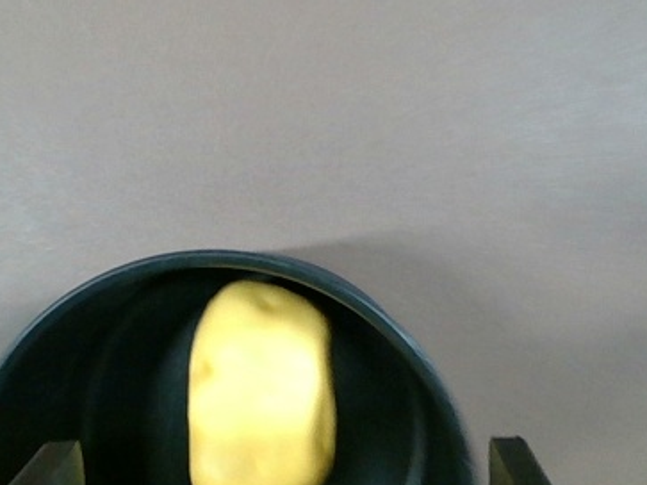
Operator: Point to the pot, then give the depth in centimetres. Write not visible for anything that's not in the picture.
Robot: [24, 393], 26 centimeters
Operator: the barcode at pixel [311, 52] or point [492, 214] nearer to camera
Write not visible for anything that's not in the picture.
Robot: not visible
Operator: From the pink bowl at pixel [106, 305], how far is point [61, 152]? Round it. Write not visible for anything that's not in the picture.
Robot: not visible
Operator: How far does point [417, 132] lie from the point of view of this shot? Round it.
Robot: Roughly 30 centimeters.
